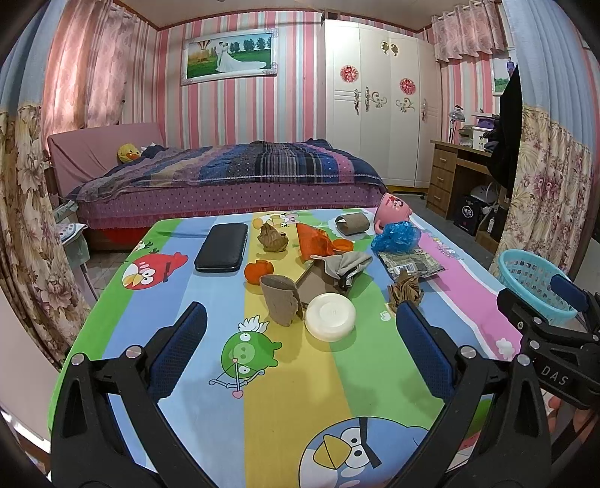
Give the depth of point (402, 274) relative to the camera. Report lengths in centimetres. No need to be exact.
about 30 centimetres
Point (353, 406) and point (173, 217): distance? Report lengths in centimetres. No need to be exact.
about 131 centimetres
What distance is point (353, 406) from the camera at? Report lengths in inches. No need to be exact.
about 7 inches
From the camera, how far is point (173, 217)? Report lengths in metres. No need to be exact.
about 1.18 metres
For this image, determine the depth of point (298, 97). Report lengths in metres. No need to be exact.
about 2.67 metres
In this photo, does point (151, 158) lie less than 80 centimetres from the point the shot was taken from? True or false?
false
